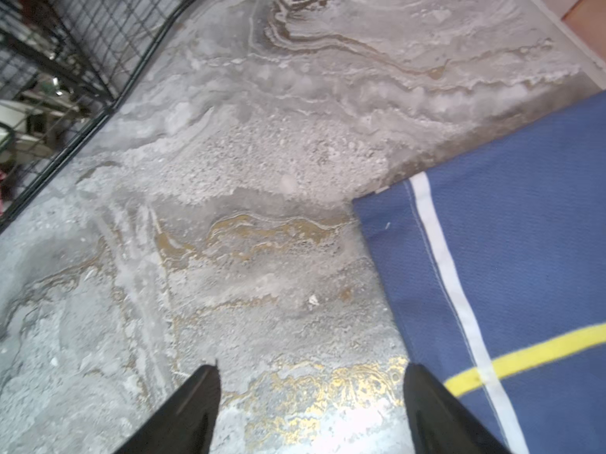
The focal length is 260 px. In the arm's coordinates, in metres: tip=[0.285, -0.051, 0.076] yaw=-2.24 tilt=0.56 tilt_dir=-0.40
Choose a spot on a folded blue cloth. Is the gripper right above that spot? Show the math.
Folded blue cloth: pixel (561, 262)
Going straight down, the gripper lands at: (338, 325)
Error right in the image ≈ 0.119 m
Error up in the image ≈ 0.039 m
Image right, in the arm's axes = (cos(yaw), sin(yaw)) = (cos(-2.24), sin(-2.24)) = (-0.620, -0.784)
Image up, in the arm's axes = (-sin(yaw), cos(yaw)) = (0.784, -0.620)
Move = error right × image right + error up × image up = 0.119 × (-0.620, -0.784) + 0.039 × (0.784, -0.620) = (-0.043, -0.117) m
Target = tip + move = (0.285, -0.051) + (-0.043, -0.117) = (0.242, -0.168) m
Length of the move = √((-0.043)² + (-0.117)²) = 0.125 m
Lined up (within 0.02 m)? 0.125 ≥ 0.02, so no
